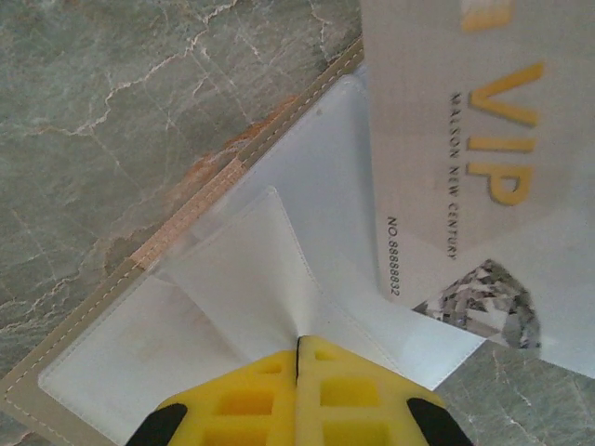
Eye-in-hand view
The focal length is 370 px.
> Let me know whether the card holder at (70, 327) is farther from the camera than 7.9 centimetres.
yep
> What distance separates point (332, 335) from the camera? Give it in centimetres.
11.9 centimetres
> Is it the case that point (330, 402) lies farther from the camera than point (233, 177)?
nope
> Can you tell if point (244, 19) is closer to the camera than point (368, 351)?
yep
